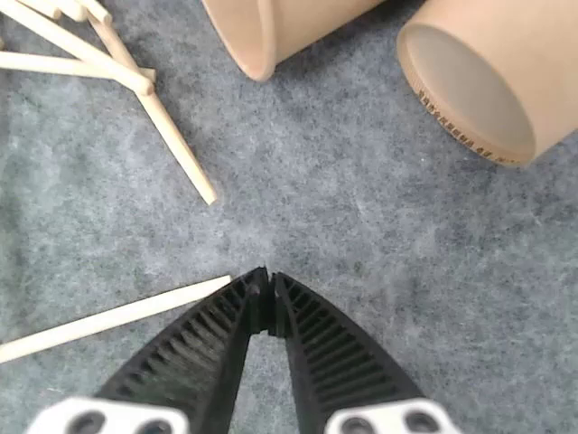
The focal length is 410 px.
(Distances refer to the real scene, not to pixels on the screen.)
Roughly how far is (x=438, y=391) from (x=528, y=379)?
3.0cm

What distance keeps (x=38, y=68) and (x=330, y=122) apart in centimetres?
10.4

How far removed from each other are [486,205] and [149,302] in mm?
116

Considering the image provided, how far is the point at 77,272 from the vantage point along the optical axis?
136 millimetres

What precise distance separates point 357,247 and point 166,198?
6.7 cm

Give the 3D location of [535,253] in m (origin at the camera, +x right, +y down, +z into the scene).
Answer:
(0.079, 0.012, 0.137)

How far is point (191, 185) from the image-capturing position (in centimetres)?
13.9

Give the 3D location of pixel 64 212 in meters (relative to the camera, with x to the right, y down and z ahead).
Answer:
(-0.079, -0.002, 0.139)

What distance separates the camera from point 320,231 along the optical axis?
0.138m

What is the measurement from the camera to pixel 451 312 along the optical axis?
13.5 cm

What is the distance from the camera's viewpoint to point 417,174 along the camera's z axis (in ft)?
0.460

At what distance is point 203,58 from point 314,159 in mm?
54

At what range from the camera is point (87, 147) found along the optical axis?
0.462 ft

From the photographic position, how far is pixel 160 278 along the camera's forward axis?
13.6cm

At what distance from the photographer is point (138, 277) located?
0.447ft

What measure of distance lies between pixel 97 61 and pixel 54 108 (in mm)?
24

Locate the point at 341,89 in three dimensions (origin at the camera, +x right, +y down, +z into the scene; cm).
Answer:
(1.5, -4.5, 14.5)

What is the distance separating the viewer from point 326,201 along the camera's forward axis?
139 mm
